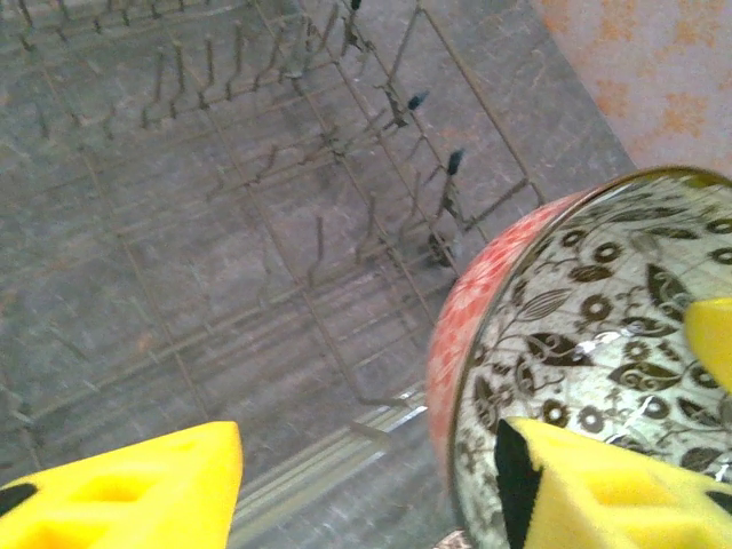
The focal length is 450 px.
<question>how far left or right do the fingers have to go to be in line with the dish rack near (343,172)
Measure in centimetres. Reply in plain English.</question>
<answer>About 2.4 centimetres to the left, I think.</answer>
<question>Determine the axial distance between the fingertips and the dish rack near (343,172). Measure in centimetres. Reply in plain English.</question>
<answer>37.9 centimetres in the pointing direction.</answer>
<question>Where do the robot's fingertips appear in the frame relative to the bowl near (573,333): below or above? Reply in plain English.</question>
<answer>The robot's fingertips appear below the bowl near (573,333) in the frame.</answer>
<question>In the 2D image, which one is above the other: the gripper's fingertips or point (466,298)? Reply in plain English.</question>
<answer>Point (466,298) appears above the gripper's fingertips in the 2D image.</answer>
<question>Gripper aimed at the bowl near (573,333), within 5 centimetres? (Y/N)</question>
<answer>N</answer>
